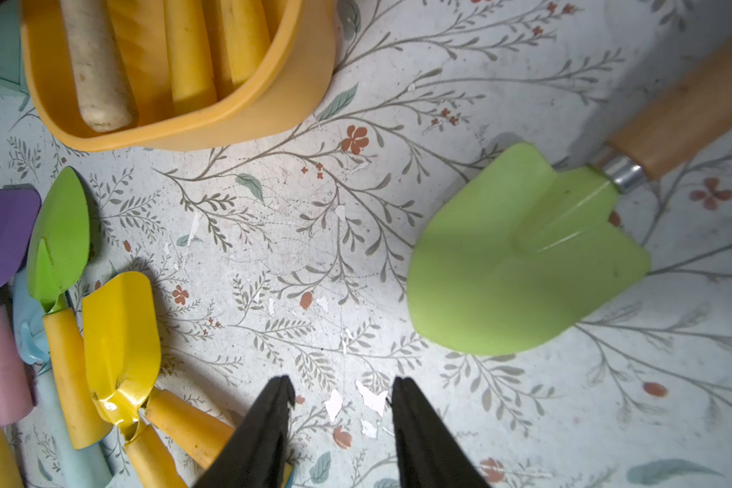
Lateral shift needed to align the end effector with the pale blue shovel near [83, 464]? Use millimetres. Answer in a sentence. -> In the left-right direction, the pale blue shovel near [83, 464] is displaced from the claw by 212 millimetres left.
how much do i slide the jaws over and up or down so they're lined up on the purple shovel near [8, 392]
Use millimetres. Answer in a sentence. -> Lining up the fingers on the purple shovel near [8, 392] means moving them 308 millimetres left and 150 millimetres down.
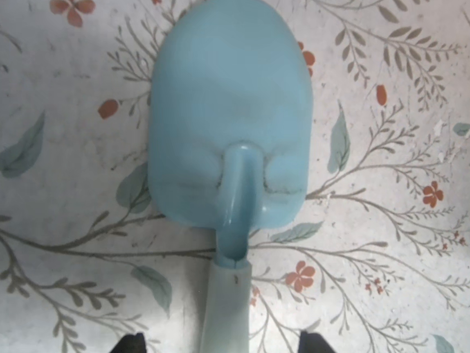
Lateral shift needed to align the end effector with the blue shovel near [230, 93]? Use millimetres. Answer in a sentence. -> In the left-right direction, the blue shovel is displaced from the claw by 5 millimetres right.
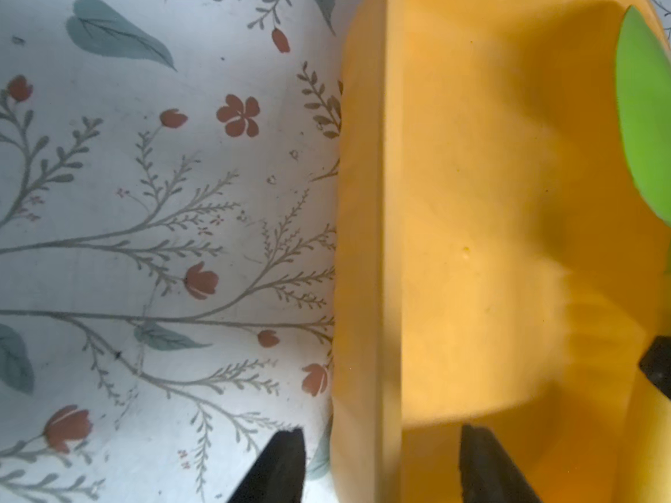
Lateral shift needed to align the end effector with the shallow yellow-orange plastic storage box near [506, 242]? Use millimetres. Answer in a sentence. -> In the left-right direction, the shallow yellow-orange plastic storage box is displaced from the claw by 69 millimetres right.
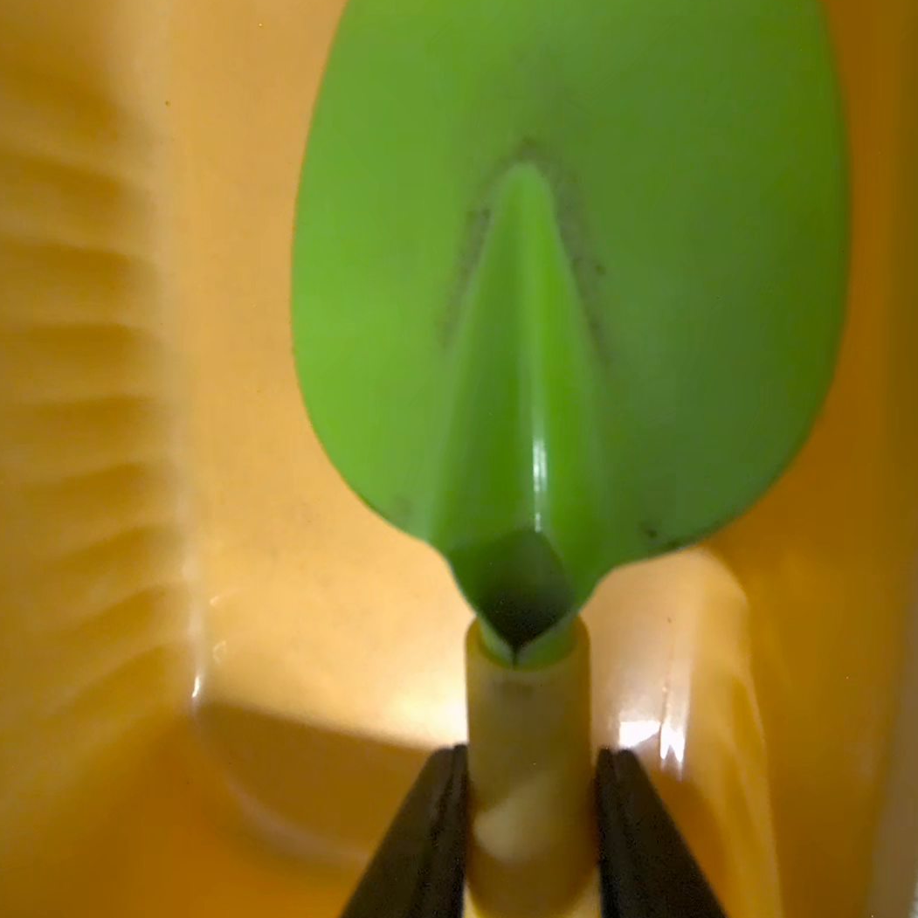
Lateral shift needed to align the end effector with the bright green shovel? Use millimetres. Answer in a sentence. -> In the left-right direction, the bright green shovel is displaced from the claw by 3 millimetres right.
